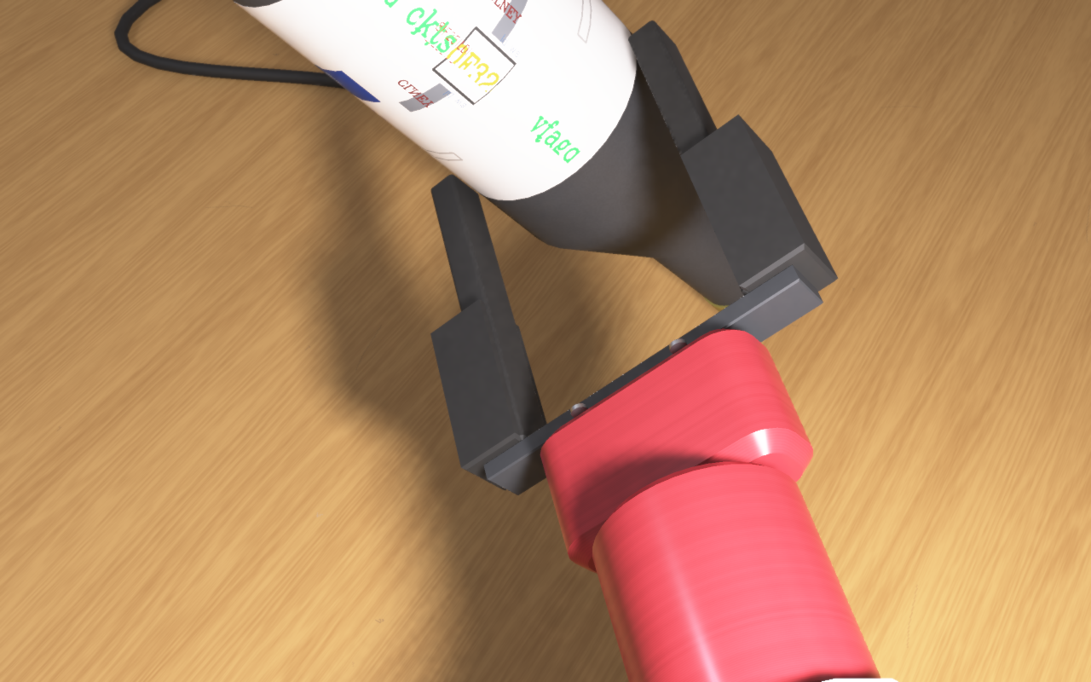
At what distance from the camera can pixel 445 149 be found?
15.62 inches

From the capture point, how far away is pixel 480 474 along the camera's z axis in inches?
14.57

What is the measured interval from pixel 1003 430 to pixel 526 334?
202mm

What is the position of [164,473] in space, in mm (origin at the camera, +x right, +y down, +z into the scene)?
(-149, 52, 488)

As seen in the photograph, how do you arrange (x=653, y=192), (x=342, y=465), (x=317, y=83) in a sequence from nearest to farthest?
(x=653, y=192) < (x=342, y=465) < (x=317, y=83)

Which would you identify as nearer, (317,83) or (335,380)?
(335,380)

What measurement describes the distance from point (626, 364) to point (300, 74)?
0.811 feet

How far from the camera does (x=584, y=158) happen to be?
1.323ft

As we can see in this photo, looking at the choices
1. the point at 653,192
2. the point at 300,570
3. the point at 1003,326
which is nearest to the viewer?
the point at 653,192

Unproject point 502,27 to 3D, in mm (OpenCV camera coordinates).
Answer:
(-13, -91, 363)

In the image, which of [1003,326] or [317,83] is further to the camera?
[317,83]

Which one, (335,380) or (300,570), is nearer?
(300,570)

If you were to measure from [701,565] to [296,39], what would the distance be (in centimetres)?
18.9

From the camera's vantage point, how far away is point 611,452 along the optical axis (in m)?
0.330

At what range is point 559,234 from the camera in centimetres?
43.5

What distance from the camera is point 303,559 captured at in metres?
0.464

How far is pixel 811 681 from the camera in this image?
265 mm

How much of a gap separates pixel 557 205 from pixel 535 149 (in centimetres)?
2.8

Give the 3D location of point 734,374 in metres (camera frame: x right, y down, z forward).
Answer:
(0.048, 0.009, 0.318)

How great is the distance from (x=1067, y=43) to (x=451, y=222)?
436 millimetres

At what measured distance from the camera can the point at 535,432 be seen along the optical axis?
1.178ft

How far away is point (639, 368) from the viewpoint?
1.134ft

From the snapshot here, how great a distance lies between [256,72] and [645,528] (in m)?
0.431
